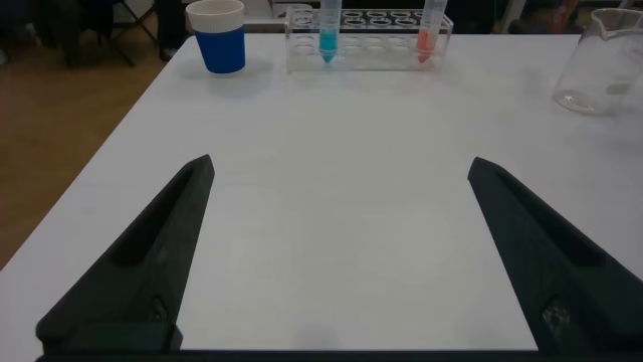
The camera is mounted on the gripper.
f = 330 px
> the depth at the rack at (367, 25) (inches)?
19.2 inches
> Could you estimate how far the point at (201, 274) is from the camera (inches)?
9.6 inches
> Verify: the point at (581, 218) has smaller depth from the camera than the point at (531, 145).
yes
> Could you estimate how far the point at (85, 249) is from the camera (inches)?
10.3 inches
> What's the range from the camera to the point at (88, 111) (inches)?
68.7 inches
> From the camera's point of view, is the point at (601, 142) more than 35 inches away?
no
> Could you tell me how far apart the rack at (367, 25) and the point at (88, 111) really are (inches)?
71.7 inches
